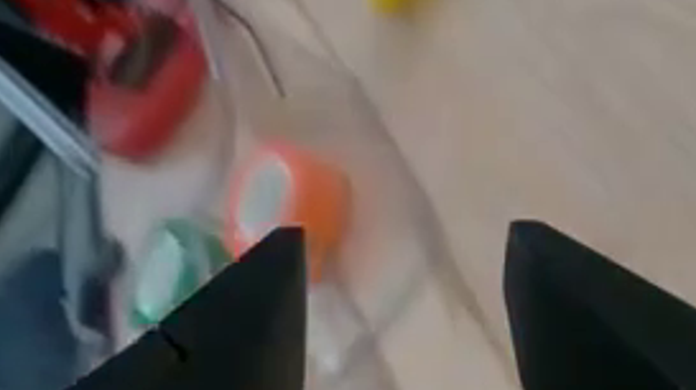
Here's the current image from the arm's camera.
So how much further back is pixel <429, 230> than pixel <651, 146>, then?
Close to 6.8 cm.

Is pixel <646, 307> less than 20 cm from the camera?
yes

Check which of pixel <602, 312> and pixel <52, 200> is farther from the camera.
Pixel <52, 200> is more distant.

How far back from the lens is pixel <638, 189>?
The depth is 26.1 cm.

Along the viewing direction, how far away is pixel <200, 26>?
Roughly 53.0 cm from the viewpoint.

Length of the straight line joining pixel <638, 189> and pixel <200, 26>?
Looks like 34.5 cm.

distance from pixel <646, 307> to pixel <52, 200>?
Looks like 67.8 cm.

